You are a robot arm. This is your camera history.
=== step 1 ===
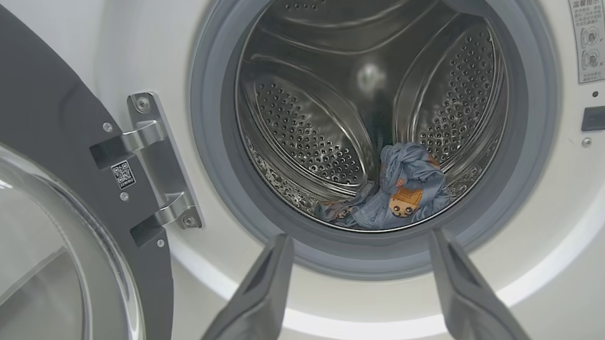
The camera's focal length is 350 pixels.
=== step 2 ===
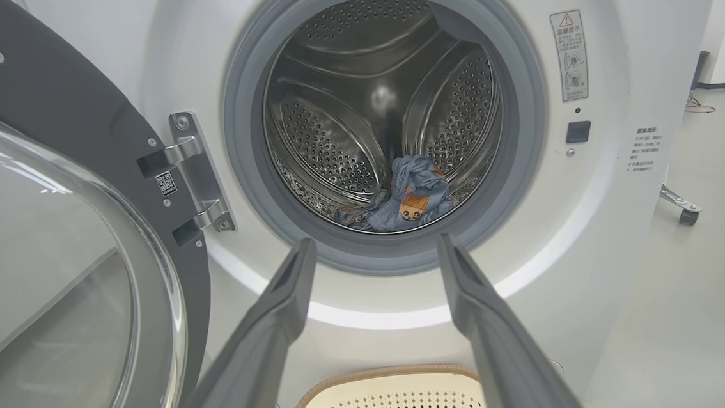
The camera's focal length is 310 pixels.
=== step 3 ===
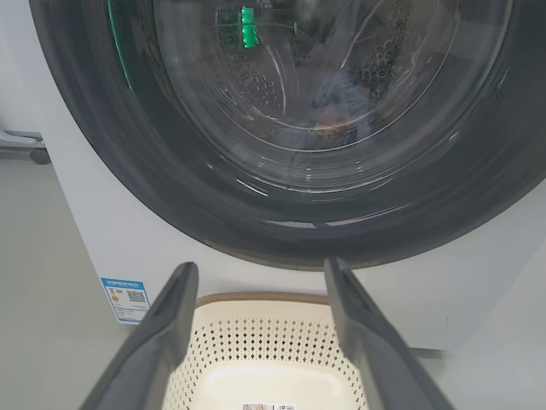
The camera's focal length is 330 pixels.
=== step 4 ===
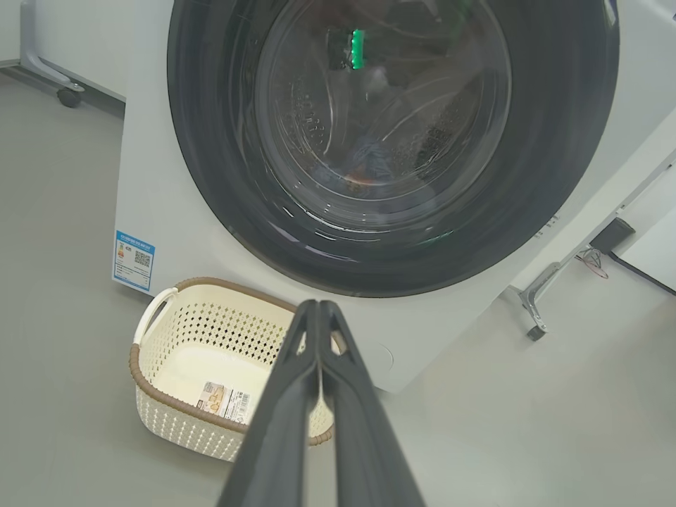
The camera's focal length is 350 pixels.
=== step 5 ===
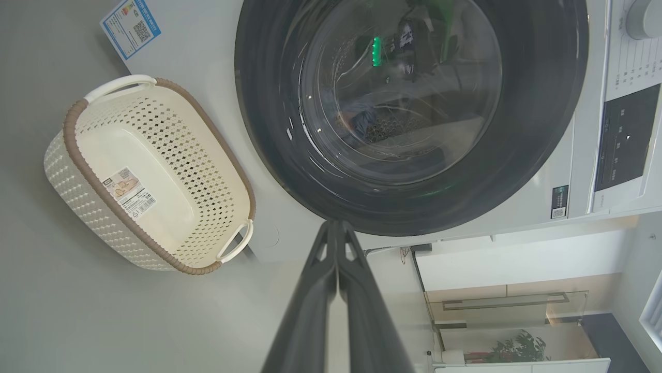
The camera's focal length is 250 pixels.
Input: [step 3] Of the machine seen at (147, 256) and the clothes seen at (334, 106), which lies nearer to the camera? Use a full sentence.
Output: Comparing how far the machine seen at (147, 256) and the clothes seen at (334, 106) are from the camera, the nearer is the clothes.
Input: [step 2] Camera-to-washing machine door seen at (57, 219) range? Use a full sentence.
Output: The camera sees the washing machine door seen at (57, 219) at a depth of 19.1 centimeters.
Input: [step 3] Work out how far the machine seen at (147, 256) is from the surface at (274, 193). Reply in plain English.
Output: Straight-line distance, the machine seen at (147, 256) to the surface at (274, 193): 20.8 centimeters.
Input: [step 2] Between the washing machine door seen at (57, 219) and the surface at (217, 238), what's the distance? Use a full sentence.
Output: The estimated distance from the surface at (217, 238) to the washing machine door seen at (57, 219) is 19.5 centimeters.
